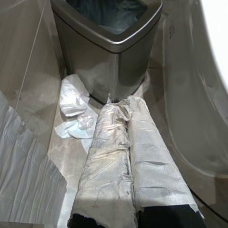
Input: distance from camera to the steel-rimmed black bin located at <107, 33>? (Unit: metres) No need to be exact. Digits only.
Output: 0.55
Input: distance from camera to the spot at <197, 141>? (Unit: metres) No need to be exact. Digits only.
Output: 0.69
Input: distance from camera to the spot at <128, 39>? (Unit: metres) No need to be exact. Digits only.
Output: 0.54
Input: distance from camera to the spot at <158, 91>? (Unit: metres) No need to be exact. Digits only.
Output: 0.85
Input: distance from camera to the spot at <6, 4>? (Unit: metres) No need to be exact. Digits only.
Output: 0.42
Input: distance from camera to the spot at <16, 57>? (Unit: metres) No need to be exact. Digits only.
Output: 0.48
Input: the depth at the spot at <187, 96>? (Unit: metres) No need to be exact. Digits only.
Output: 0.69
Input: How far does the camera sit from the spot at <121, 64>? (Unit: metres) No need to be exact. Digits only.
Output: 0.60
